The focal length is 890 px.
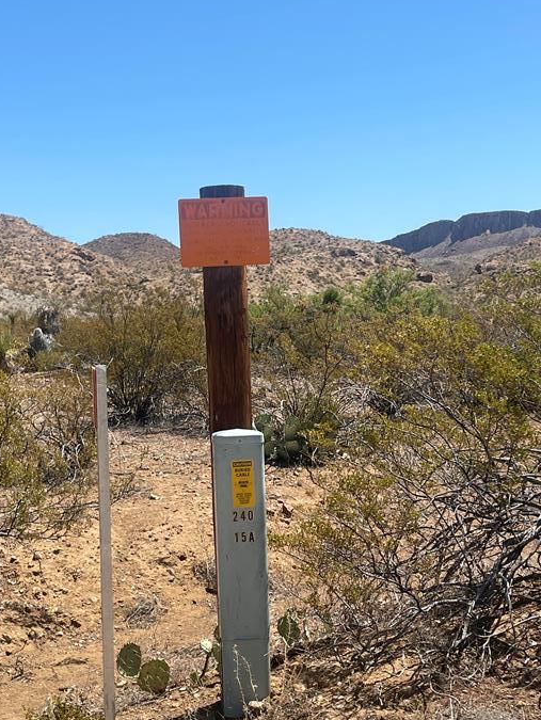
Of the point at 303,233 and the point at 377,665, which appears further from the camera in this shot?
the point at 303,233

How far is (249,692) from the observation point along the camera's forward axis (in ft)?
14.8

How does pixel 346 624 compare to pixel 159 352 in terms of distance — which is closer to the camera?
pixel 346 624

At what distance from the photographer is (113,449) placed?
38.8 feet

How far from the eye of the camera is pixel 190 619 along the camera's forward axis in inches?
271

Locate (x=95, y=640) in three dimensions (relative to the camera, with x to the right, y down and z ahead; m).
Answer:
(-1.34, 2.14, 6.67)

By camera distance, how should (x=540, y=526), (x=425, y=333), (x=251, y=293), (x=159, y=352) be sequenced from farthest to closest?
1. (x=251, y=293)
2. (x=159, y=352)
3. (x=425, y=333)
4. (x=540, y=526)

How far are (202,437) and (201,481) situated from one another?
267 cm

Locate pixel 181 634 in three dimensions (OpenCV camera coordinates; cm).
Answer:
(-66, 204, 652)

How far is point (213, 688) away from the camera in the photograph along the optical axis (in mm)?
5006

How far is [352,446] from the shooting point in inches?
230

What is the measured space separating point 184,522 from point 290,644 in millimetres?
3713

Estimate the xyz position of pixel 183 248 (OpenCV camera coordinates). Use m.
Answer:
(-0.47, -0.60, 4.75)

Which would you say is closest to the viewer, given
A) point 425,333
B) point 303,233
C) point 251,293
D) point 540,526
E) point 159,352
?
point 540,526

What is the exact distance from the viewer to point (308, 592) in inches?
264

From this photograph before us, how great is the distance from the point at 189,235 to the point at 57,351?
14.9 meters

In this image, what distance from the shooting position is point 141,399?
566 inches

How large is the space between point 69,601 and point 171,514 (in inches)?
73.8

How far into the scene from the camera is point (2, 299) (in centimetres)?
4057

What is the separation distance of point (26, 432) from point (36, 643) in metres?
2.02

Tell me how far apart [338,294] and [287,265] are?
2913cm

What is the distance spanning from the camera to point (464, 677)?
4.15 metres

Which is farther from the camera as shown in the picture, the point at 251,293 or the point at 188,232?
the point at 251,293
